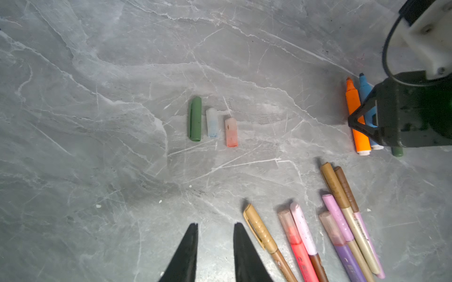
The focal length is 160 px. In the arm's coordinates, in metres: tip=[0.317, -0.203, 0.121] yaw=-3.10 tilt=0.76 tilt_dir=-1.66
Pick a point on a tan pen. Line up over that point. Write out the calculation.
Tan pen: at (253, 219)
Spot straight below the gripper: (204, 212)
Error right in the picture ≈ 0.060 m
Error up in the picture ≈ -0.008 m
Picture right, in the arm's axes = (cos(yaw), sin(yaw)) = (cos(-3.10), sin(-3.10)) = (-0.999, -0.042)
Picture up, in the arm's axes = (-sin(yaw), cos(yaw)) = (0.042, -0.999)
Move = error right × picture right + error up × picture up = 0.060 × (-0.999, -0.042) + (-0.008) × (0.042, -0.999) = (-0.060, 0.005) m
Target = tip + move = (0.317, -0.203) + (-0.060, 0.005) = (0.257, -0.198) m
Distance to move = √((-0.060)² + 0.005²) = 0.060 m
Already lined up (within 0.02 m)? 0.060 ≥ 0.02, so no
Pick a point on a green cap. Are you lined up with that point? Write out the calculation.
Green cap: at (196, 105)
Spot straight below the gripper: (204, 212)
Error right in the picture ≈ -0.013 m
Error up in the picture ≈ 0.130 m
Picture right, in the arm's axes = (cos(yaw), sin(yaw)) = (cos(-3.10), sin(-3.10)) = (-0.999, -0.042)
Picture up, in the arm's axes = (-sin(yaw), cos(yaw)) = (0.042, -0.999)
Move = error right × picture right + error up × picture up = -0.013 × (-0.999, -0.042) + 0.130 × (0.042, -0.999) = (0.018, -0.129) m
Target = tip + move = (0.317, -0.203) + (0.018, -0.129) = (0.335, -0.332) m
Distance to move = √(0.018² + (-0.129)²) = 0.130 m
Lined up (within 0.02 m)? 0.130 ≥ 0.02, so no
